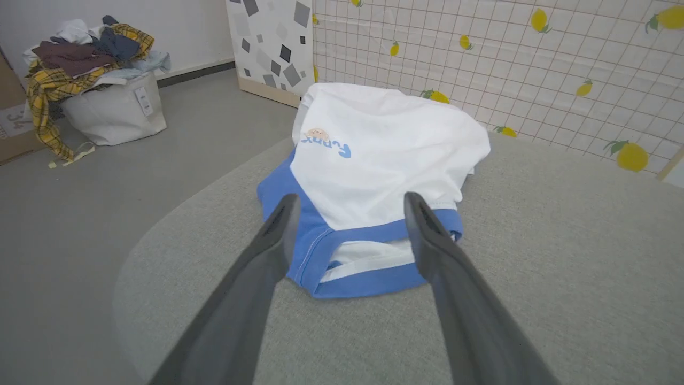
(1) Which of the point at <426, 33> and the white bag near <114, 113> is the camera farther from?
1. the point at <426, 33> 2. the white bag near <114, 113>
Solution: 2. the white bag near <114, 113>
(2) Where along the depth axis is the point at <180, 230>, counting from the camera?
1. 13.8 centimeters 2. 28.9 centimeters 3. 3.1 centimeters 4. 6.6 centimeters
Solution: 2. 28.9 centimeters
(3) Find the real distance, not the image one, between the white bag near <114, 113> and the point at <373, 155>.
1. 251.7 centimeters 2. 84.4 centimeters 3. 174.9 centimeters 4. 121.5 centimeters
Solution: 4. 121.5 centimeters
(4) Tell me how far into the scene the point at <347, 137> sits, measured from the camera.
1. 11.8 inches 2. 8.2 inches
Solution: 1. 11.8 inches
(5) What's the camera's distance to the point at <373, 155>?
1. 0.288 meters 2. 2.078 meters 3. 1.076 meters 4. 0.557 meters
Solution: 1. 0.288 meters
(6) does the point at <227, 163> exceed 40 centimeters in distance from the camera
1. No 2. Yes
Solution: 2. Yes
